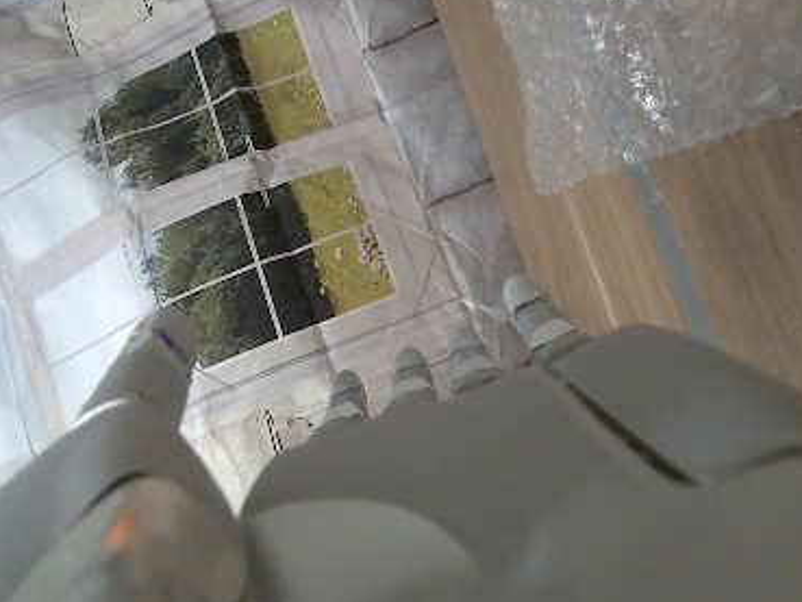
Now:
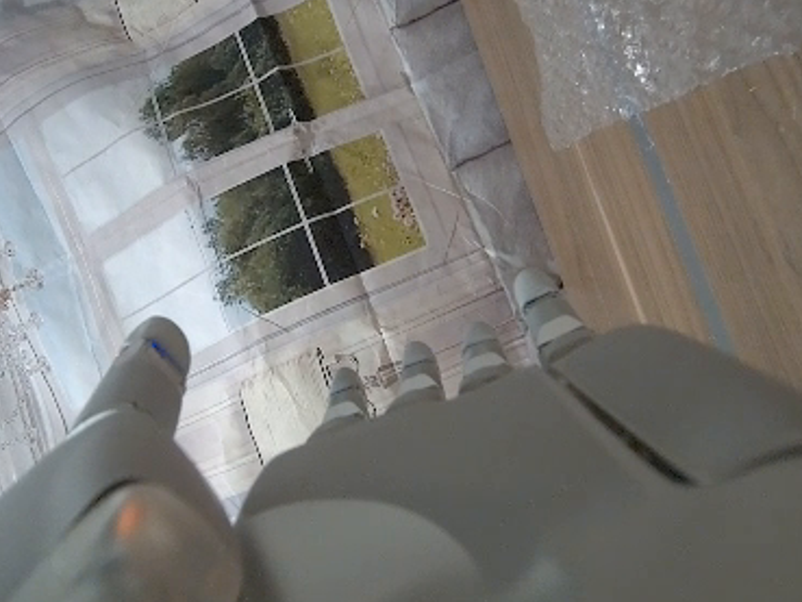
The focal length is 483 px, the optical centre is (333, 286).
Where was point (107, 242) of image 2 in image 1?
[38, 278]
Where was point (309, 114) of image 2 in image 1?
[268, 141]
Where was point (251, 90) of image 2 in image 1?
[205, 112]
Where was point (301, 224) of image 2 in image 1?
[252, 266]
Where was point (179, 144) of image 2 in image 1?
[120, 170]
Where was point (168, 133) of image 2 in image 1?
[109, 158]
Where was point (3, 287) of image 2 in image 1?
out of view
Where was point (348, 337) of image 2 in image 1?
[303, 398]
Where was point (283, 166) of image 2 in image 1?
[236, 198]
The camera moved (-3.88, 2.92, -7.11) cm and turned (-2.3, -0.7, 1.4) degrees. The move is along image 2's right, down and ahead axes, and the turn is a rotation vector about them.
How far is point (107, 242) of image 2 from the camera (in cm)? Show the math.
In image 1: (38, 278)
Lens distortion: small
With the camera's turn undone = (38, 278) rotated by (2.3, 0.7, -1.4) degrees = (45, 266)
Parallax in x = 45 - 107 = -62 px
Pixels from centre = 45 - 333 = -288 px
Depth = (focal length * move right - pixels from centre * move ahead) / parallax = (483 * (-3.88) - (-288) * (-7.11)) / (-62) = (-1874.04 - 2047.68) / (-62) = -3921.72 / (-62) = 63.3 cm
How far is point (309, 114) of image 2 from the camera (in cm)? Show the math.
In image 1: (268, 141)
Lens distortion: small, but non-square pixels can throw off triangulation
Estimated depth: about 60.2 cm
